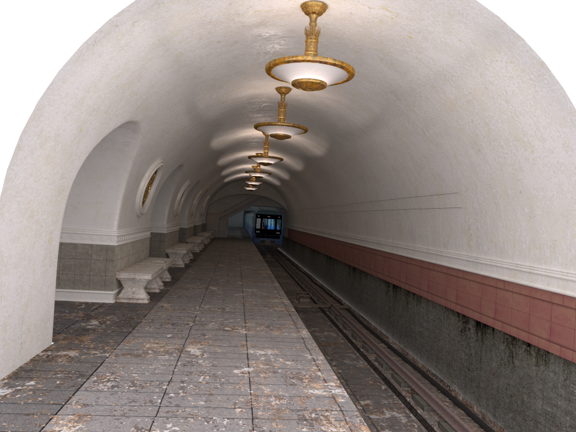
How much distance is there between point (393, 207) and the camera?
36.4 ft

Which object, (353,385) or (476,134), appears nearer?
(476,134)

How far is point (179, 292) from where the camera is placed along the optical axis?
32.8 feet

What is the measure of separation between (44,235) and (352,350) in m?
7.33

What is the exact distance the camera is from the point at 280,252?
122 ft

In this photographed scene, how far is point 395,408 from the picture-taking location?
752 cm

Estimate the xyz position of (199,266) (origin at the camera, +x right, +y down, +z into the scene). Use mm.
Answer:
(-2668, 1526, 15121)

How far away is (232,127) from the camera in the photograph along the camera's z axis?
41.1 feet

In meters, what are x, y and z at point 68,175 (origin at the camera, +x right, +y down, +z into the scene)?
(-2.46, -0.45, 5.61)

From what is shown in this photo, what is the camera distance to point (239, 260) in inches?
712

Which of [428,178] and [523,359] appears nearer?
[523,359]

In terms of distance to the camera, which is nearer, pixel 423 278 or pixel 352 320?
pixel 423 278

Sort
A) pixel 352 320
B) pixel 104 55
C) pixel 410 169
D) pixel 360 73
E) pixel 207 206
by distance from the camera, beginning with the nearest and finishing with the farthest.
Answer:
pixel 104 55 < pixel 360 73 < pixel 410 169 < pixel 352 320 < pixel 207 206

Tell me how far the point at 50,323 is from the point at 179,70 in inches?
138

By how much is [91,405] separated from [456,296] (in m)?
5.86

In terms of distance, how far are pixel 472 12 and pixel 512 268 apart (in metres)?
3.28

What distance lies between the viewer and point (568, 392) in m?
5.40

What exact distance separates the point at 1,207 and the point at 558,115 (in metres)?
5.22

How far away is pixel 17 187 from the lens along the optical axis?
4418 mm

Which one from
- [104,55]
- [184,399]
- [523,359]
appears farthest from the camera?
[523,359]

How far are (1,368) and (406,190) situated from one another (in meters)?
7.64

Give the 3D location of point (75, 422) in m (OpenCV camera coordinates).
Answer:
(-1.57, 1.53, 3.70)

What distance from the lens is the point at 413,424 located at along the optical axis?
6.94 m
